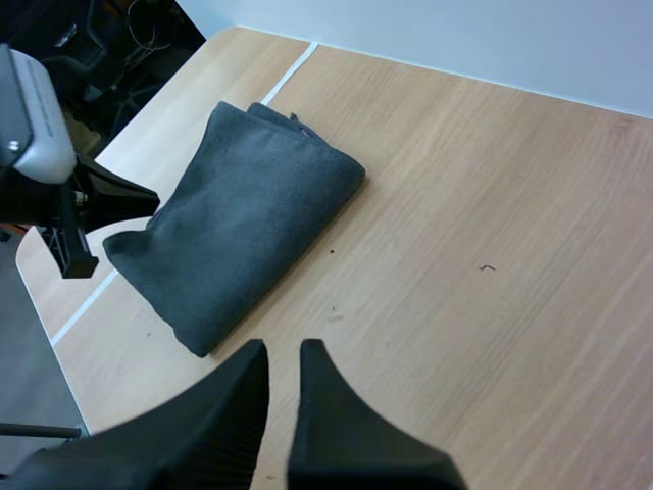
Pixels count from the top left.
Prompt: Quick one: is the cloth under 18 inches wide? Write 1 for yes and 0 for no.
Response: 1

Prompt: How far does the cloth lie from the point of view of this shot (inches)? Reply in plain English.
Response: Close to 13.4 inches.

